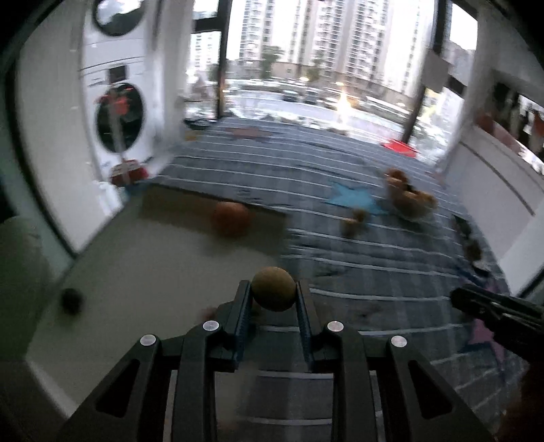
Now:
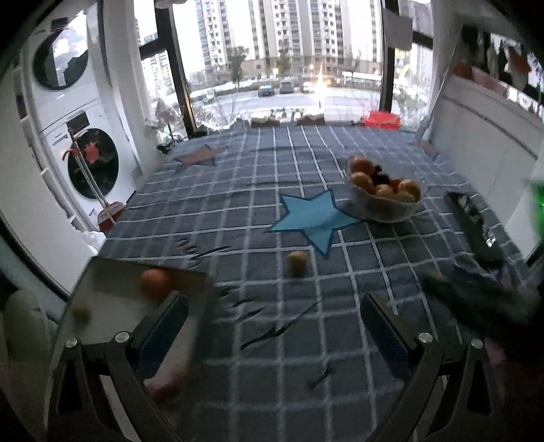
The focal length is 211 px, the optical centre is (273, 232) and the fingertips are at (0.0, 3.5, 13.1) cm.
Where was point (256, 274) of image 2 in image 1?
[315, 229]
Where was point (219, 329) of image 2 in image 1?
[288, 263]
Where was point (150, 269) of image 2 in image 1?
[228, 201]
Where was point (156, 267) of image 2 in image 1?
[234, 201]
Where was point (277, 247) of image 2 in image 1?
[329, 214]
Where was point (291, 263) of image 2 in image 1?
[344, 228]
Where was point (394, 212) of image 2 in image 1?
[415, 214]
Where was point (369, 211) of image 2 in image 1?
[396, 208]
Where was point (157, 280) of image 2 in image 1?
[237, 210]
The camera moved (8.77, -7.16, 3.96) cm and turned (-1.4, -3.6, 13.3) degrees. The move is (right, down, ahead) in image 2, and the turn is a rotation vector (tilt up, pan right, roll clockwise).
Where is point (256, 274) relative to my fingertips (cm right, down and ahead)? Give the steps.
Match in image 1: (315, 229)
Lens distortion: small
With the camera's turn undone = (315, 229) rotated by (1.4, 3.6, -13.3) degrees = (326, 213)
Parallax in x = 326 - 256 = 70 px
Pixels from centre = 326 - 273 = 53 px
Depth = (focal length · move right - pixels from centre · move ahead) / parallax = (211 · 8.77 - 53 · 3.96) / 70 = (1850.47 - 209.88) / 70 = 1640.59 / 70 = 23.4 cm
Right of the camera = (x - centre x) · depth / focal length = (256 - 273) · 23.4 / 211 = -1.9 cm
Down from the camera = (y - centre y) · depth / focal length = (274 - 232) · 23.4 / 211 = 4.7 cm
Offset = (right, down, depth) - fingertips = (-1.9, 4.7, 23.4) - (0.0, 3.5, 13.1) = (-1.9, 1.2, 10.3) cm
Between the fingers? no
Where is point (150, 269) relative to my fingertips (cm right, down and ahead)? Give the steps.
Match in image 1: (228, 201)
Lens distortion: too large to triangulate
Depth ≈ 20.4 cm
Right of the camera ≈ -13.8 cm
Down from the camera ≈ 4.1 cm
Offset = (right, down, depth) - fingertips = (-13.8, 4.1, 20.4) - (0.0, 3.5, 13.1) = (-13.8, 0.6, 7.3) cm
Between the fingers? no
